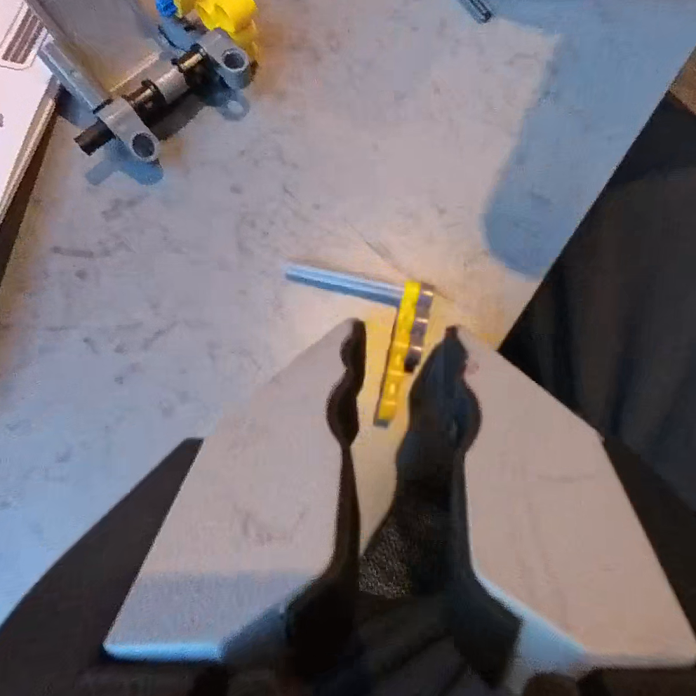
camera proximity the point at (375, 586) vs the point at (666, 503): point at (666, 503)
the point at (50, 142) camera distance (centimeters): 16.6
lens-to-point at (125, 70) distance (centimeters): 16.7
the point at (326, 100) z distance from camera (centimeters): 17.5
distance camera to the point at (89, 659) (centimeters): 6.4
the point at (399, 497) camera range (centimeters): 14.7
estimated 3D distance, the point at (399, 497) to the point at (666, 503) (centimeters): 7.9
